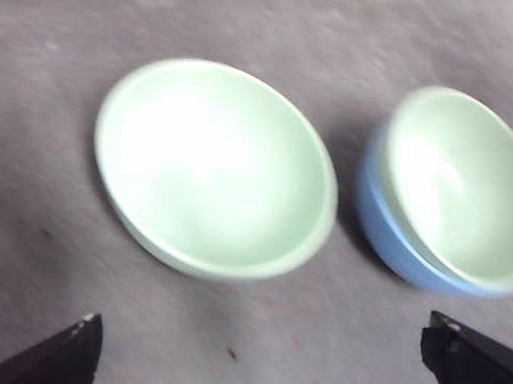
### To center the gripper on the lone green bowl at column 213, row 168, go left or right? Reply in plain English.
Relative to the gripper, the lone green bowl at column 213, row 168 is on the left.

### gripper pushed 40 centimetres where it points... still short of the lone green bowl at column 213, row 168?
no

